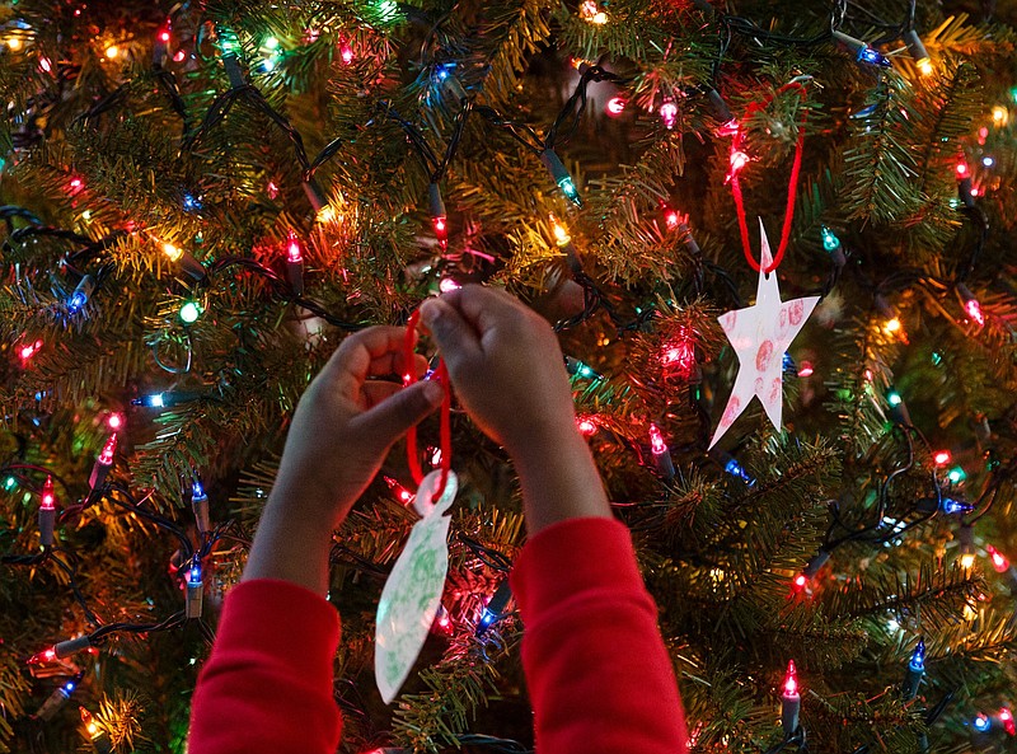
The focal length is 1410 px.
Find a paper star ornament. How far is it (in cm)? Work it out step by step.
Position in the image: (760, 345)
Opposite edges: (712, 446), (760, 220)
Span in the image = √((760 - 712)² + (446 - 220)²) = 231 px
Real span ≈ 13.6 cm
Distance from the camera = focal length · real span / span in the image = 1410 · 13.6 / 231 = 83.0 cm
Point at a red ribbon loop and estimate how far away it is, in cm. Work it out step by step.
Position in the image: (444, 408)
Opposite edges: (415, 310), (439, 496)
Span in the image = √((439 - 415)² + (496 - 310)²) = 188 px
Real span ≈ 8.9 cm
Distance from the camera = focal length · real span / span in the image = 1410 · 8.9 / 188 = 66.8 cm
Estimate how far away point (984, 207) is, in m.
1.034
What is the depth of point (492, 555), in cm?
84.5
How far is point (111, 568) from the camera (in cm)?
102.2
